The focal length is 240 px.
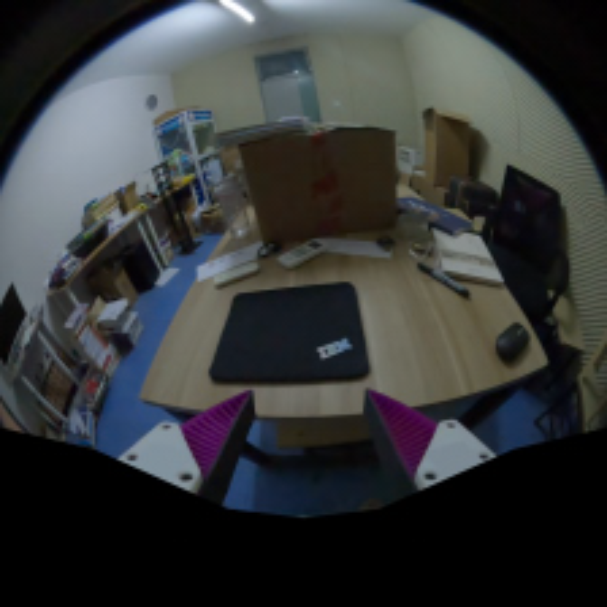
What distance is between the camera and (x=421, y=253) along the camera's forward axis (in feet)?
1.786

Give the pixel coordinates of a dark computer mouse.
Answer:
[513, 340]

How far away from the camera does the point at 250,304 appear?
0.477 meters

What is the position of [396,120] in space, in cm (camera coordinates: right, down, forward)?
(145.5, -285.1, 263.4)

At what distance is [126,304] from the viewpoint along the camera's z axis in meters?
1.336

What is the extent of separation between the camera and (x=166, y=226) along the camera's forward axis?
2.468m

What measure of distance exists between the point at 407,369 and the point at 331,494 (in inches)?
28.63

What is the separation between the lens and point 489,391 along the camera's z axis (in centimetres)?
26.9

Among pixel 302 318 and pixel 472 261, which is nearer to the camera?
pixel 302 318

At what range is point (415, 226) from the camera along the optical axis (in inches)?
22.48

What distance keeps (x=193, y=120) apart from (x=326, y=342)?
3704 mm

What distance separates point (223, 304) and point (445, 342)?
45.0cm

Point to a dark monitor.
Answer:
(532, 212)

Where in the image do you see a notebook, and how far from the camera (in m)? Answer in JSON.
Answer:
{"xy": [467, 261], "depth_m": 0.470}

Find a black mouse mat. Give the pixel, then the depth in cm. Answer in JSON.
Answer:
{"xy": [288, 334], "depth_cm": 40.3}

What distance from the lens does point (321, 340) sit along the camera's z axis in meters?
0.384

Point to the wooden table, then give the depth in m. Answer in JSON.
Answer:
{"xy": [421, 331], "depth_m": 0.369}

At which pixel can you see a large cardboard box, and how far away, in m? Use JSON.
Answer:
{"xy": [318, 185], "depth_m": 0.564}

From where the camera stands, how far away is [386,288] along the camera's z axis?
0.464m

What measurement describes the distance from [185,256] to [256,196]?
2.191m

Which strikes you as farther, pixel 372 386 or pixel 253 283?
pixel 253 283

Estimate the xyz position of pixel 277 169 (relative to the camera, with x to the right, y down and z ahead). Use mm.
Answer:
(-66, -337, 530)

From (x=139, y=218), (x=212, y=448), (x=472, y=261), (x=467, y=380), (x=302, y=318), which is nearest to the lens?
(x=212, y=448)
